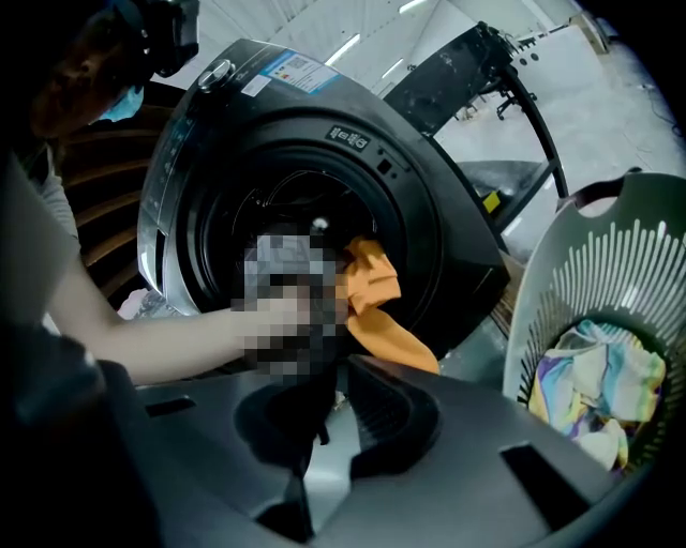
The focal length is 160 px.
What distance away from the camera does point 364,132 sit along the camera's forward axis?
18.0 centimetres

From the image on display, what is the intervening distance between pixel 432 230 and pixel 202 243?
402 millimetres

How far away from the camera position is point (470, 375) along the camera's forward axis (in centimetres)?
31.0

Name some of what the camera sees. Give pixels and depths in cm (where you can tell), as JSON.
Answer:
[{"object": "dark washing machine", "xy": [322, 139], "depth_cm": 18.4}, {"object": "multicoloured cloth", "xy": [600, 386]}, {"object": "pale green laundry basket", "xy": [600, 269]}]

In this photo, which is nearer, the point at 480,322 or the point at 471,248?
the point at 471,248

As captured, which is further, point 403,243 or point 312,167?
point 403,243

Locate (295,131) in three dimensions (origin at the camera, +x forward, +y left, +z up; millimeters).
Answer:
(174, 71, 201)

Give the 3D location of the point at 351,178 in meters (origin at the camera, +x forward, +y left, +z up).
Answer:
(0.213, -0.006, 0.141)

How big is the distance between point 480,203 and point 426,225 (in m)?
0.324

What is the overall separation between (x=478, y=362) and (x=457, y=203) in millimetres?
384

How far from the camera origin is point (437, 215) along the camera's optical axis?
0.753 feet

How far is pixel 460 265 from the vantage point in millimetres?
276

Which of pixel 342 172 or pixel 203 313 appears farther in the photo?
pixel 203 313

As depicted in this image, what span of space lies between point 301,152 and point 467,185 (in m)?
0.435

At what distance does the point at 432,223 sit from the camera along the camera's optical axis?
0.240 meters

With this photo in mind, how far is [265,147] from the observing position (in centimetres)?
18.1

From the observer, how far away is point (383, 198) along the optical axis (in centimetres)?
22.6

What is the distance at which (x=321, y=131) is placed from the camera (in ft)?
0.581
